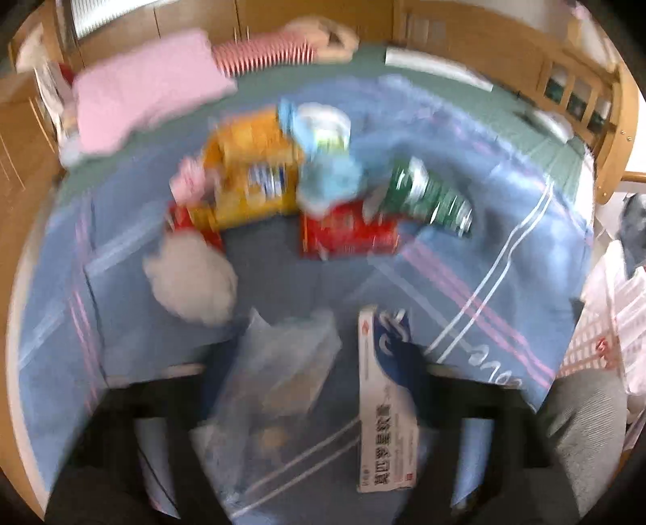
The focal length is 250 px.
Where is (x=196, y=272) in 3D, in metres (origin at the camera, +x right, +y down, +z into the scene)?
(-0.093, 0.010, 0.180)

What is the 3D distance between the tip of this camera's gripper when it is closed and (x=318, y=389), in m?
0.076

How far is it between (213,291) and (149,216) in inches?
7.70

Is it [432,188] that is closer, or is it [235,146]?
[432,188]

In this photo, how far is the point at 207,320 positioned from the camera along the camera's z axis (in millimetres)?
191

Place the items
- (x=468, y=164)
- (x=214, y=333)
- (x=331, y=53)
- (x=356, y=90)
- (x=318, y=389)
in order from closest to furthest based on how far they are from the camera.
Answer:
(x=318, y=389) → (x=214, y=333) → (x=468, y=164) → (x=356, y=90) → (x=331, y=53)

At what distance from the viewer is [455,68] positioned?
83.8cm

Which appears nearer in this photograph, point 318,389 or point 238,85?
point 318,389

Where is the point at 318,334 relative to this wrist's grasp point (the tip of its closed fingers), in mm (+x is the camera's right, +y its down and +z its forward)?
(4, 26, 65)

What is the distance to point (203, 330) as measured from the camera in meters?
0.199

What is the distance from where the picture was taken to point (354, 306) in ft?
0.682

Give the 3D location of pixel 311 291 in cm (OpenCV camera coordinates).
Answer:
(-0.1, 2.8, 21.7)

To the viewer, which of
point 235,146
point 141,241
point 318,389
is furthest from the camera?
point 141,241

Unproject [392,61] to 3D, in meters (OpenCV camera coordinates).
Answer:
(0.340, -0.853, 0.773)

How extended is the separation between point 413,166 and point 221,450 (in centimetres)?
28.4

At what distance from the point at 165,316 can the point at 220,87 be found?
2.176 ft

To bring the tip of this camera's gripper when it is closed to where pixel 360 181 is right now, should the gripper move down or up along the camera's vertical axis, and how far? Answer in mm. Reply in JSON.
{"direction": "up", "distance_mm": 108}

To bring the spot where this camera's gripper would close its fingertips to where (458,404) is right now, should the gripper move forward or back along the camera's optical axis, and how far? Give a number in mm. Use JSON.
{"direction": "back", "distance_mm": 75}

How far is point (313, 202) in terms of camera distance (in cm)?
22.9

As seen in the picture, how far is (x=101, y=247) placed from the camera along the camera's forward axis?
0.259 meters

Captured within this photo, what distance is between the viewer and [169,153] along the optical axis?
0.382m

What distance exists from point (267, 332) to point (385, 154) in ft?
0.952

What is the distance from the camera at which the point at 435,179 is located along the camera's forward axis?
0.200m

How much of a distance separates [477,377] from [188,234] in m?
0.281

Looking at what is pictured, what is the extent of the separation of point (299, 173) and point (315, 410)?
0.698ft

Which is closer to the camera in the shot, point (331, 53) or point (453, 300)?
point (453, 300)

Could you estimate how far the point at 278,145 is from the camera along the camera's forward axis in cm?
24.4
